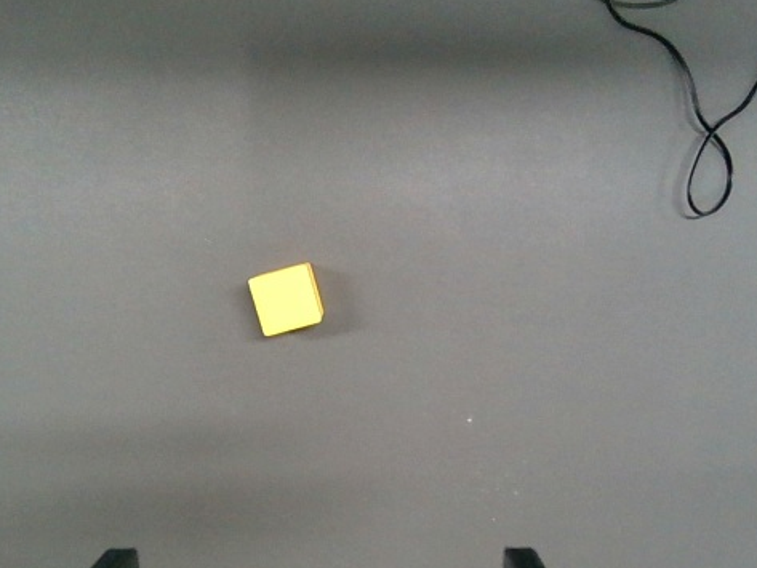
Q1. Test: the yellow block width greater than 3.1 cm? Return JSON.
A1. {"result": true}

